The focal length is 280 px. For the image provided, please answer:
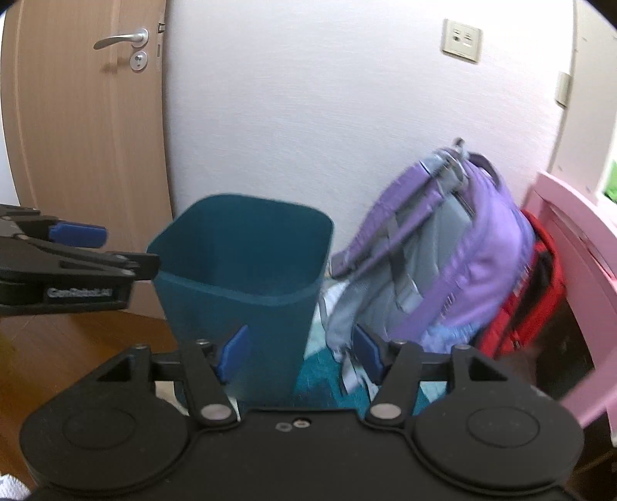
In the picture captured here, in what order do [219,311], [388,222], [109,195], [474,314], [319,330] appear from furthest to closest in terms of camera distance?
[109,195] > [319,330] > [388,222] > [474,314] > [219,311]

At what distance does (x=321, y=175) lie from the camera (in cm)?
67.2

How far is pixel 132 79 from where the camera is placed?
1.705ft

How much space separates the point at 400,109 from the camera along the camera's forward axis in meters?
0.530

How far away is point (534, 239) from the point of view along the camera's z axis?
0.410m

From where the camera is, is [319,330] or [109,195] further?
[109,195]

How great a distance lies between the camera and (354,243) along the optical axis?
0.629 metres

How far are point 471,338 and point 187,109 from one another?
0.857 metres

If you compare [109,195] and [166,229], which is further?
[109,195]

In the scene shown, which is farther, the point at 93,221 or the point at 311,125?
the point at 93,221

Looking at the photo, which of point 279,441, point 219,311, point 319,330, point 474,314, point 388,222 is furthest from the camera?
point 319,330

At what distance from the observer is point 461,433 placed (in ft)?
0.144

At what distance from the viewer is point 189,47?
0.543 meters

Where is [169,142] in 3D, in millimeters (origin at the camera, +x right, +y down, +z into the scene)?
(-379, -343, 718)

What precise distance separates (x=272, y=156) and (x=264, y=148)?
27 mm

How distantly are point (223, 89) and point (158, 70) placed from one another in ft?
0.590

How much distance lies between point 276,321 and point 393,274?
26.6 centimetres

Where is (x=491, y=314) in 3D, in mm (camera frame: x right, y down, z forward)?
(337, 94, 424)

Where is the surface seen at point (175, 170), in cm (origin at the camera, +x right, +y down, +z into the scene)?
(-37.4, -27.2, 77.0)

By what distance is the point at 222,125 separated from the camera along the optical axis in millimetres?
659

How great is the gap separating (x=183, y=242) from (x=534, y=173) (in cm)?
75.0

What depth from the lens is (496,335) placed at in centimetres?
43.9

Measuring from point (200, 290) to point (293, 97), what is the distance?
50.9 cm
